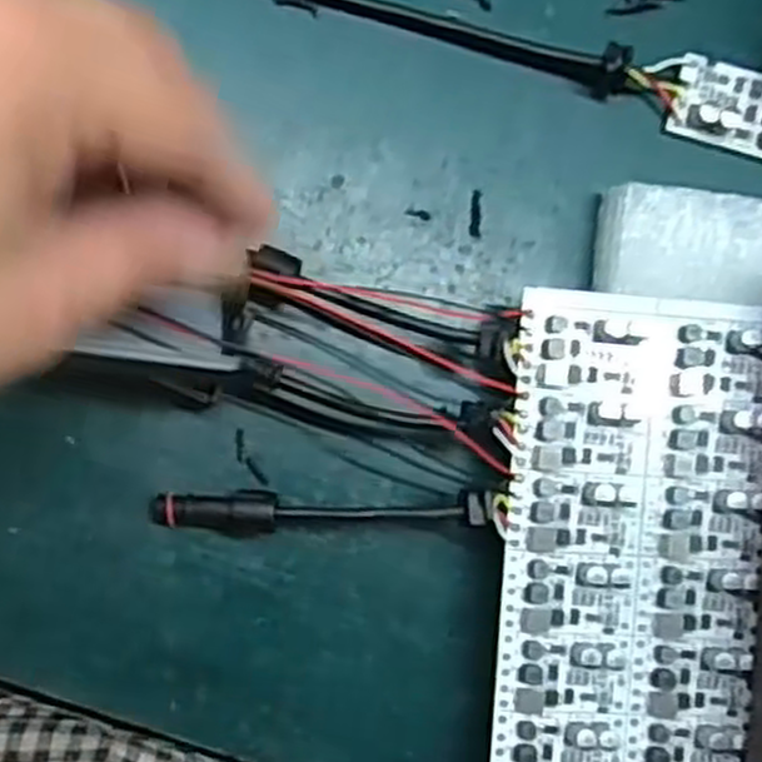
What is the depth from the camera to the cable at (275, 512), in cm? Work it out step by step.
Edges: (148, 512), (505, 512)
Physical size across the line of sight ≈ 10.3 cm
Apparent size = 505 − 148 = 357 px
Focal length ≈ 990 px
Depth = focal length × physical size ÷ apparent size = 990 × 10.3 ÷ 357 = 28.6 cm
